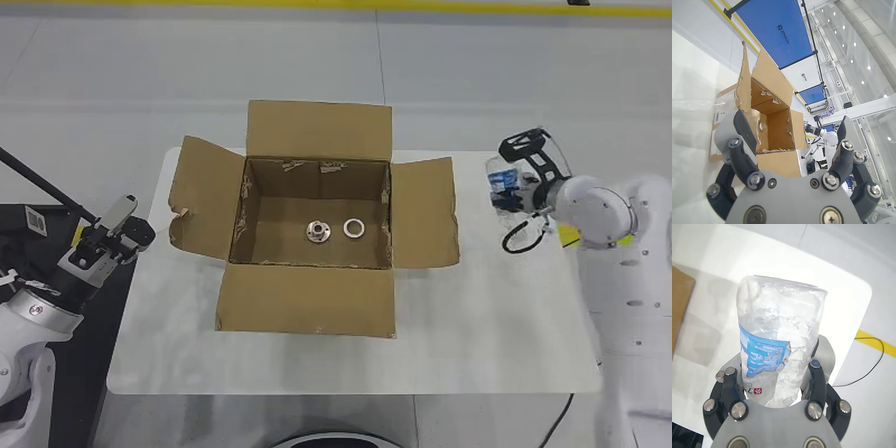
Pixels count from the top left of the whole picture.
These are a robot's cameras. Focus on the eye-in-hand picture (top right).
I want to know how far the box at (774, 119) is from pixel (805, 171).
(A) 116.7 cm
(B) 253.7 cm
B
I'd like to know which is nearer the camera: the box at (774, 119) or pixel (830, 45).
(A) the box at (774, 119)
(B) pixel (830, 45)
A
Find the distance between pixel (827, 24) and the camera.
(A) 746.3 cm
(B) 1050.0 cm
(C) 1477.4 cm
A
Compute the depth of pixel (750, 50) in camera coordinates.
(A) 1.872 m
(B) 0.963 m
A
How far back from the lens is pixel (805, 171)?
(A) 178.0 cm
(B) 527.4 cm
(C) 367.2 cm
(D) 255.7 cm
D
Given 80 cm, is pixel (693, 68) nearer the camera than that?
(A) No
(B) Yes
B
